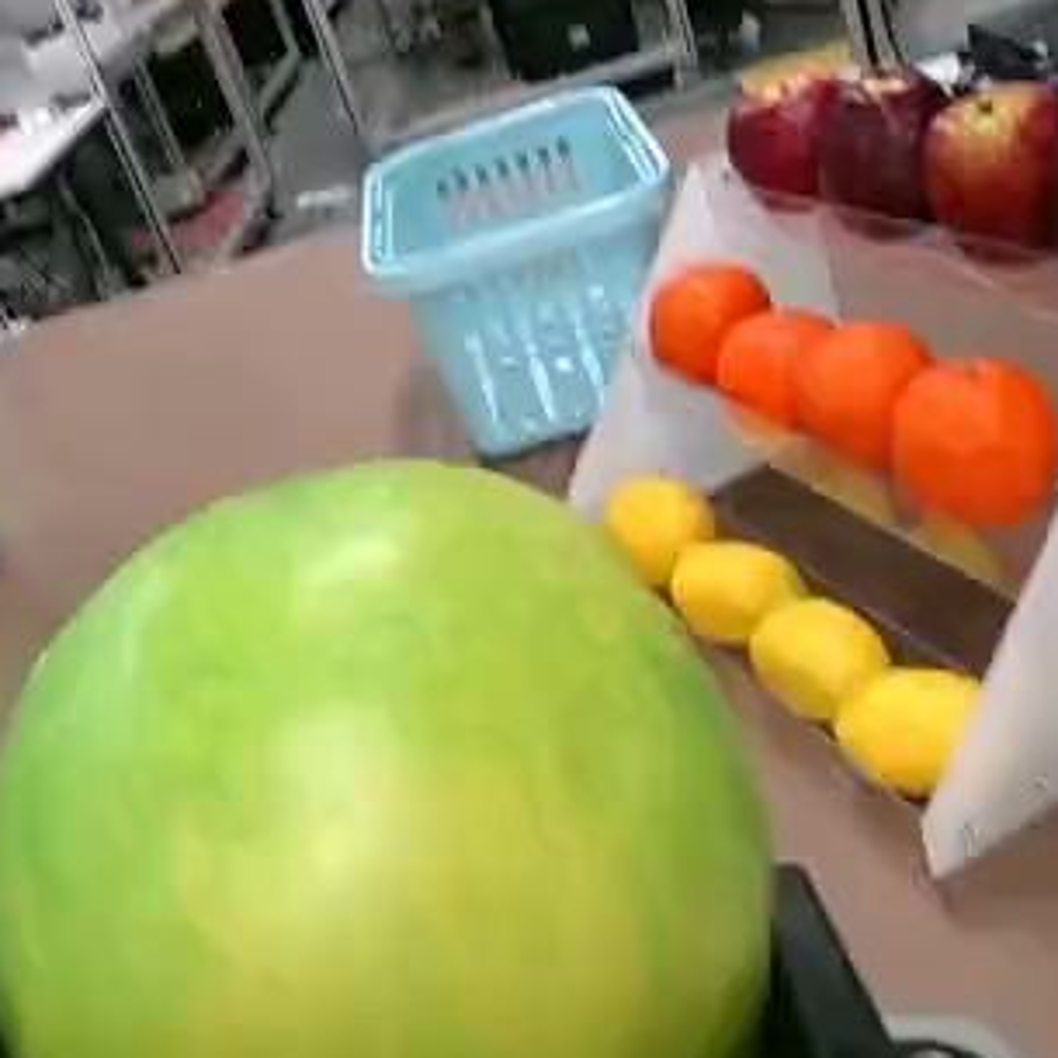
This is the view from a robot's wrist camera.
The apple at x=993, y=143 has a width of 2.4 in.
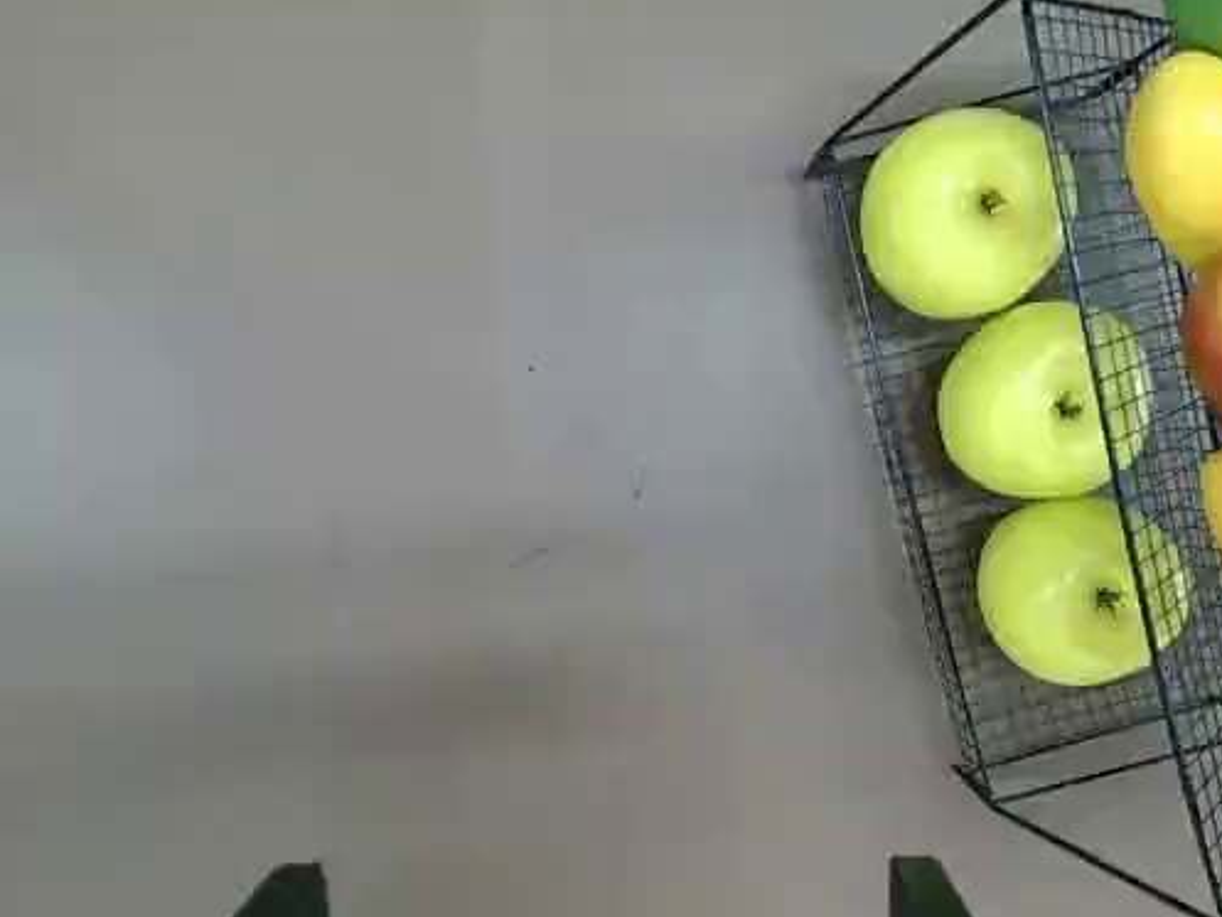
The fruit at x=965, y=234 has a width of 3.9 in.
